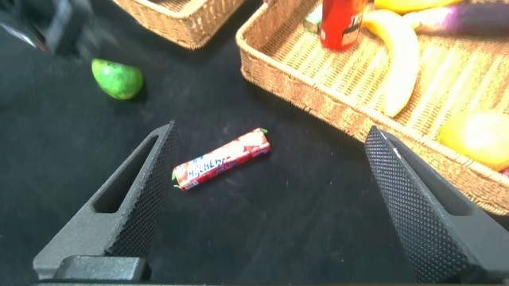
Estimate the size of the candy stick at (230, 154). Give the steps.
Real size: about 12.6 cm
Endpoints: (177, 180), (266, 138)
Apparent size = sqrt((266 - 177)^2 + (180 - 138)^2) = 98 px
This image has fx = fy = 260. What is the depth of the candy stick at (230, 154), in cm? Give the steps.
Depth = focal length * real size / apparent size = 260 * 12.6 / 98 = 33.4 cm
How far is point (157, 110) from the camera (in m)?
0.393
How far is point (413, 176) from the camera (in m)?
0.091
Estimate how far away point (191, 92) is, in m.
0.402
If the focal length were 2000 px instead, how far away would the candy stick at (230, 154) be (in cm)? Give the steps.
Depth = focal length * real size / apparent size = 2000 * 12.6 / 98 = 257.1 cm
